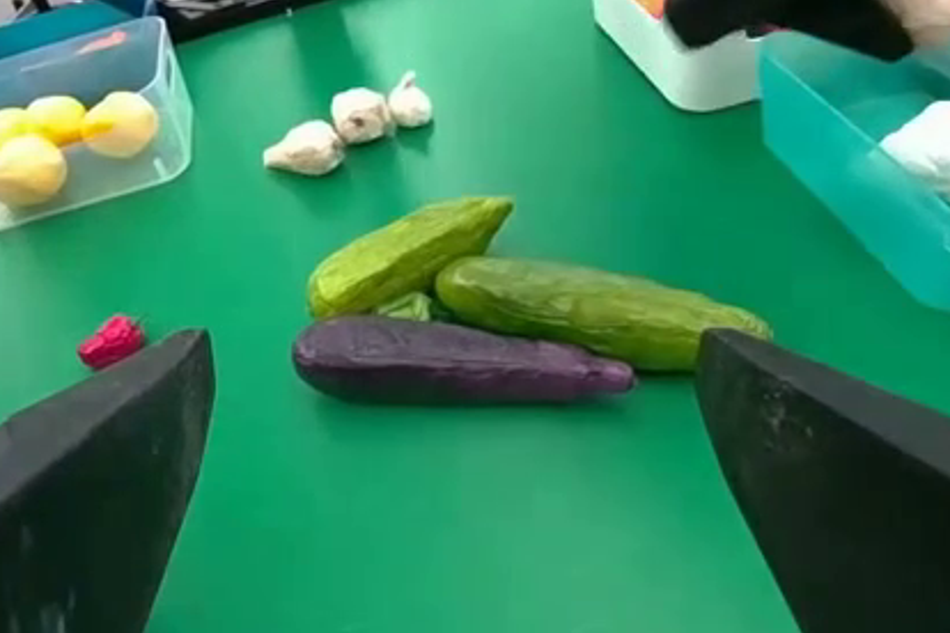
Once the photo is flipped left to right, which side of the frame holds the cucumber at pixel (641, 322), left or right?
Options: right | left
left

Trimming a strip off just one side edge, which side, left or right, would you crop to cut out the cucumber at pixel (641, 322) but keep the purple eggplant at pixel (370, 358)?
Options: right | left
right

